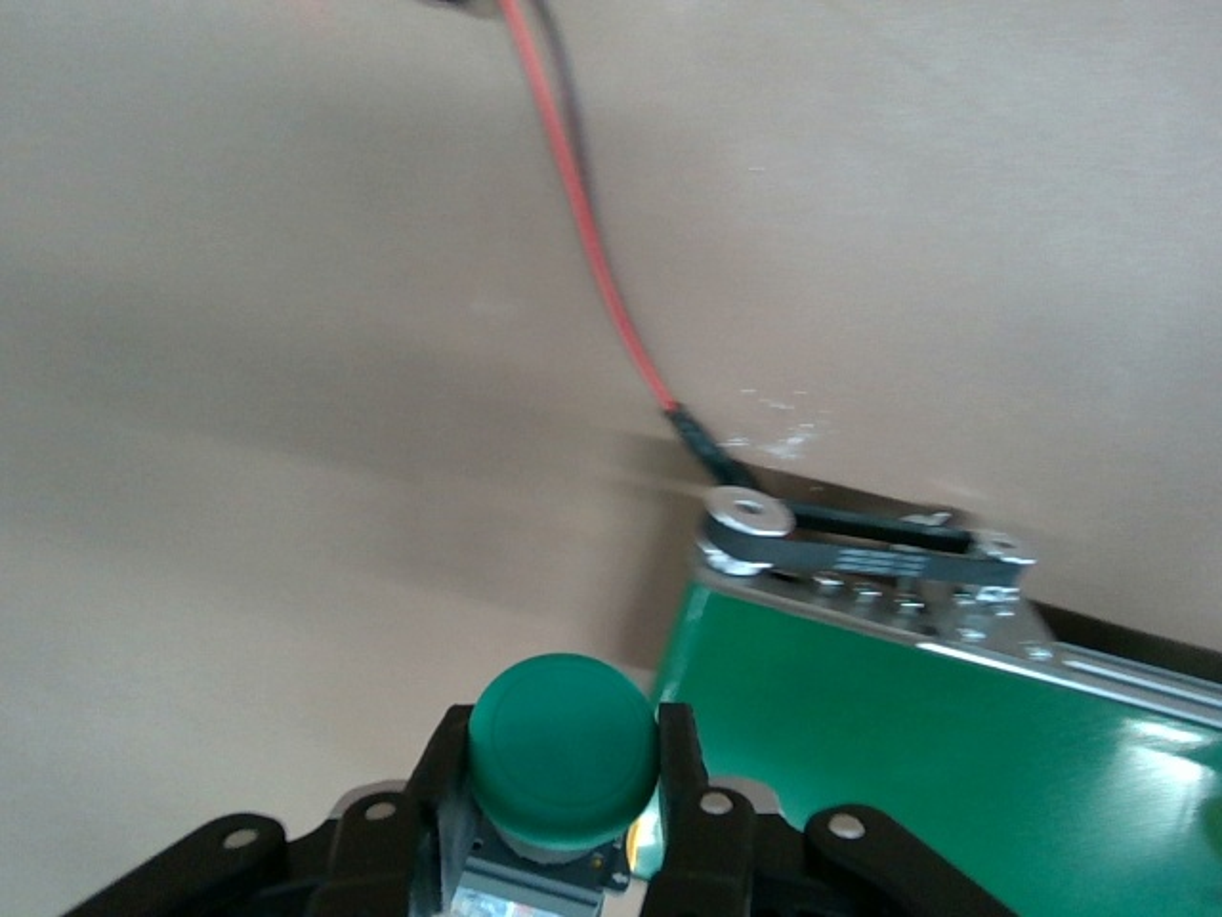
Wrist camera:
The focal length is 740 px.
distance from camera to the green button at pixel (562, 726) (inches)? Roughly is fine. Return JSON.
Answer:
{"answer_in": 6}
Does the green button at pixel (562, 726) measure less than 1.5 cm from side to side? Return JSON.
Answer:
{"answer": false}
